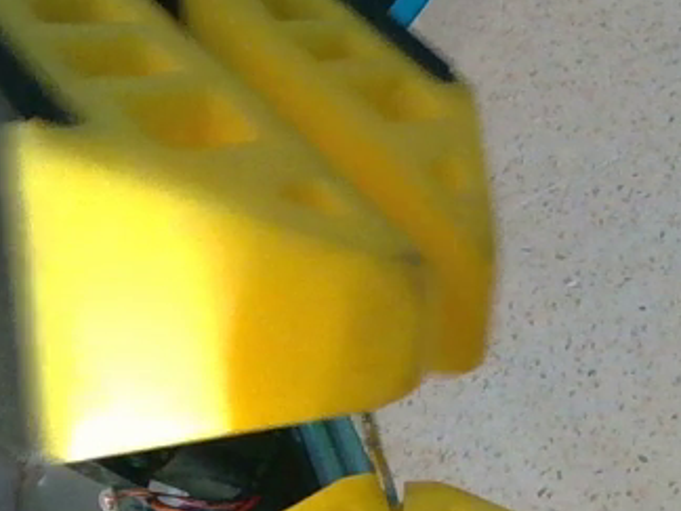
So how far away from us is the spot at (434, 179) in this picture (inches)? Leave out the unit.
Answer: 3
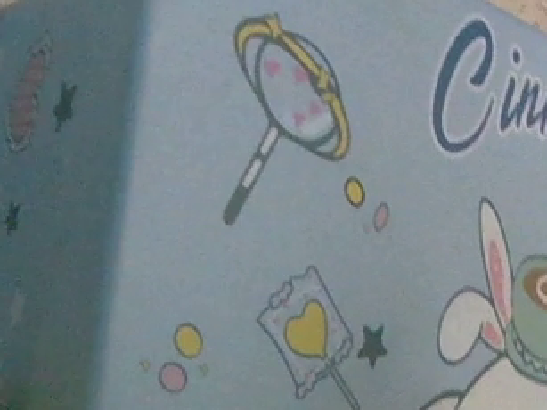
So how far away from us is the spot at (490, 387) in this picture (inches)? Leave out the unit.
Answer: 5
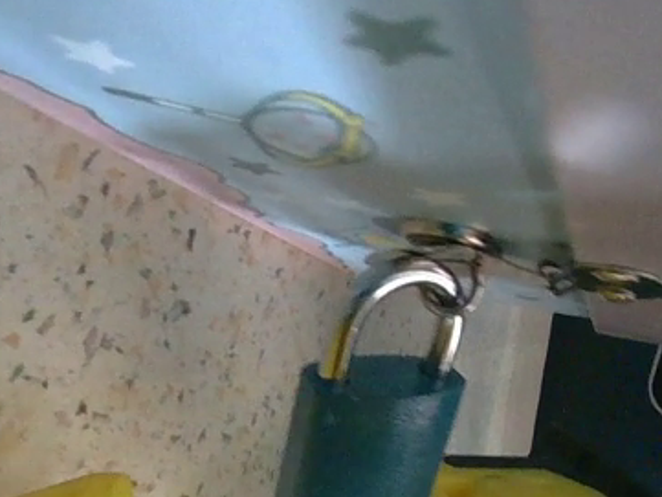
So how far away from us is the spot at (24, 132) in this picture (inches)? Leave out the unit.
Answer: 3
